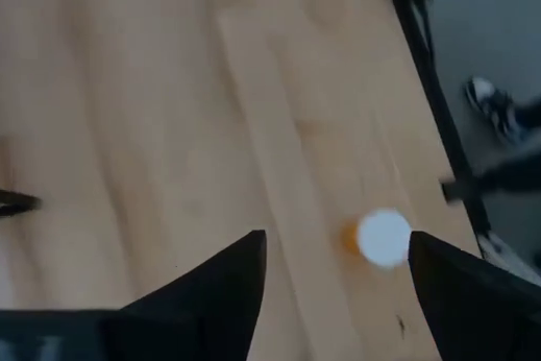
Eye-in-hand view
Input: Is the bottle within a radius of 9.2 centimeters around the gripper fingertips?
Output: No
